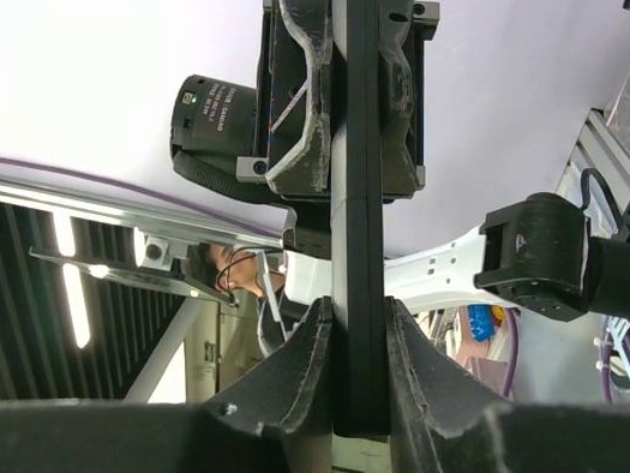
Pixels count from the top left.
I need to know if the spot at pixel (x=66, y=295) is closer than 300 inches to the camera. yes
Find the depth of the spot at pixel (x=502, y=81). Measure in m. 0.628 meters
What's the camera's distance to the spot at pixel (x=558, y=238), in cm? 37.0 centimeters
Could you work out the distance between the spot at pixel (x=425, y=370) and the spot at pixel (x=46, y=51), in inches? 31.2 inches
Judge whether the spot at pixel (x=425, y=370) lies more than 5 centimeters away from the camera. yes
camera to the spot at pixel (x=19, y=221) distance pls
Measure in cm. 290.0 centimeters
